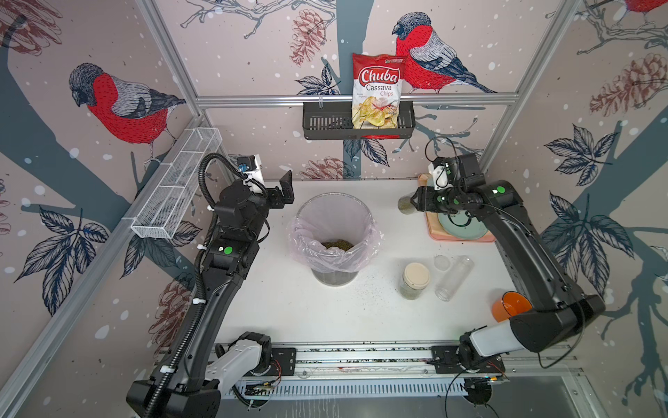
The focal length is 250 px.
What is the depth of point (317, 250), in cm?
68.8
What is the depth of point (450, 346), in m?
0.76
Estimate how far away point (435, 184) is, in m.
0.66
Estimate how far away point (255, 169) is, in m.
0.56
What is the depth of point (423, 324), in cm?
82.0
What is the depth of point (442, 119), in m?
1.06
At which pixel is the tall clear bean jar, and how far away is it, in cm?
(443, 292), 85.0 cm
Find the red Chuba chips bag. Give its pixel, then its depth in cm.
(375, 103), 89.0 cm
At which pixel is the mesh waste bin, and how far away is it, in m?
(338, 278), 0.850 m
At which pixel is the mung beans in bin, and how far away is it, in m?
(341, 244), 0.997 m
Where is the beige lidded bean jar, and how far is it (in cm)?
(416, 276), 77.1 cm
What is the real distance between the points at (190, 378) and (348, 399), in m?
0.49
